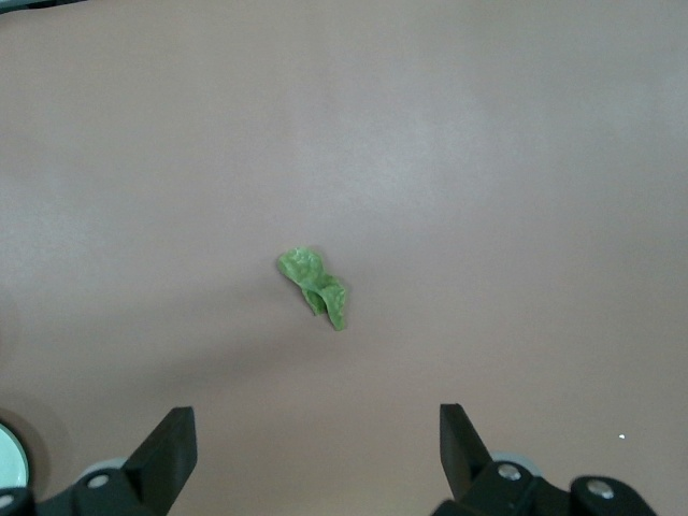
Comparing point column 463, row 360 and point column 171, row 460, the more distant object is point column 463, row 360.
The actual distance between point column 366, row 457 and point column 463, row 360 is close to 22 centimetres.
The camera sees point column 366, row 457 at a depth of 65 centimetres.
